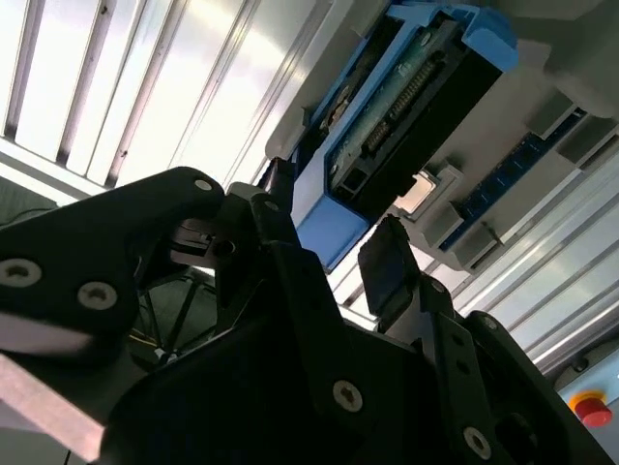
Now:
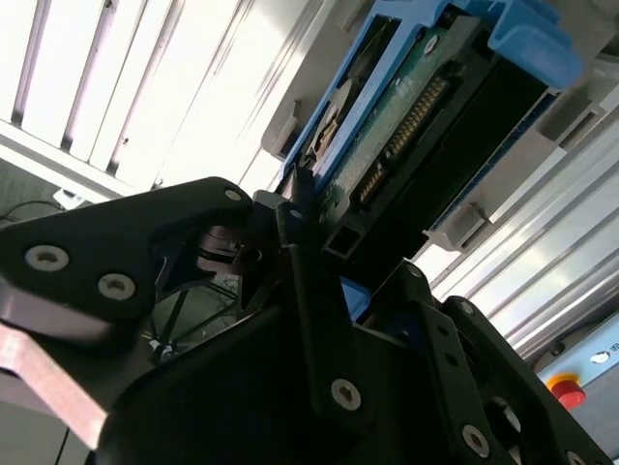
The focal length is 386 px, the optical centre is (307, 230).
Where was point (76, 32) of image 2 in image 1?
[70, 40]
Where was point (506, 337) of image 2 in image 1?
[526, 351]
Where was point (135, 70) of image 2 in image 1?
[133, 79]
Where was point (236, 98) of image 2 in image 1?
[240, 107]
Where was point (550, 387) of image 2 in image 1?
[573, 406]
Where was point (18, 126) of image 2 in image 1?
[12, 140]
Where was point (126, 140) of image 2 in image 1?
[124, 153]
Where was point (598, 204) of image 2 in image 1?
out of view
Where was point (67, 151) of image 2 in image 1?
[63, 165]
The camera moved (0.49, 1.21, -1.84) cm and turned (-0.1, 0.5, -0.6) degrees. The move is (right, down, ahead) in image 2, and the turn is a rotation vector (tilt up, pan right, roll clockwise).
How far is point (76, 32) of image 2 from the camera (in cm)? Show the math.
Same point in image 1: (70, 40)
Lens distortion: small
Corrected for the turn = (70, 40) rotated by (0.1, -0.5, 0.6) degrees = (67, 36)
Shift in x = 67 - 76 = -9 px, too small to triangulate
Estimated depth: about 27.6 cm
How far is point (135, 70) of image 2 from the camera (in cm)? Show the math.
Same point in image 1: (133, 79)
Lens distortion: small
Corrected for the turn = (133, 79) rotated by (0.1, -0.5, 0.6) degrees = (130, 76)
Shift in y = 76 - 70 = 6 px, too small to triangulate
Estimated depth: about 29.0 cm
